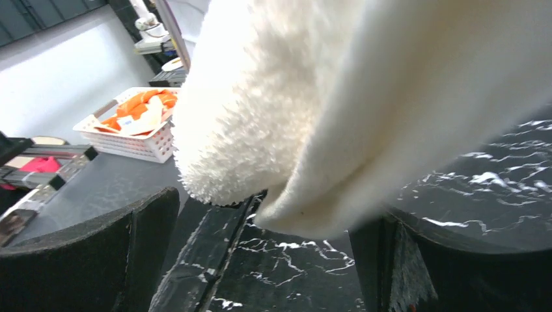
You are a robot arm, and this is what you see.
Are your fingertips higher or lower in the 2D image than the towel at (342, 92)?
lower
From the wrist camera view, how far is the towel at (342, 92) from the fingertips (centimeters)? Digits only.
9.7
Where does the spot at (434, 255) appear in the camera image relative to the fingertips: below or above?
below
